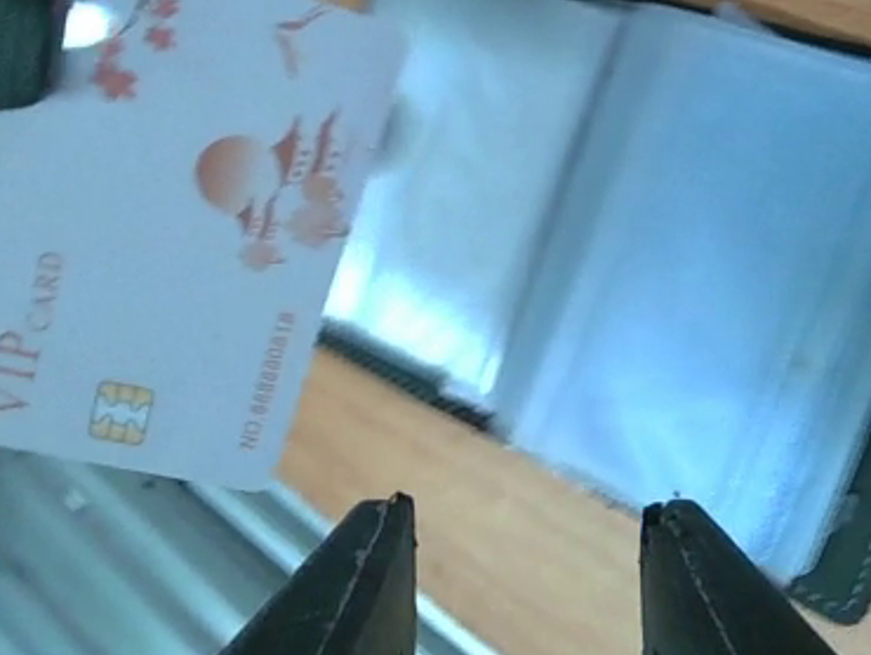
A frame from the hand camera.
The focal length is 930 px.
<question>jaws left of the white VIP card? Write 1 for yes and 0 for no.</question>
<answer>0</answer>
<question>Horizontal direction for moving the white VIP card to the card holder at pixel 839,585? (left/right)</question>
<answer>right</answer>
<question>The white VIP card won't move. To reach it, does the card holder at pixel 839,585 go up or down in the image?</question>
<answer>up</answer>
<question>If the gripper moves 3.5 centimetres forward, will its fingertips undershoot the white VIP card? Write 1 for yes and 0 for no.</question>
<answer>1</answer>
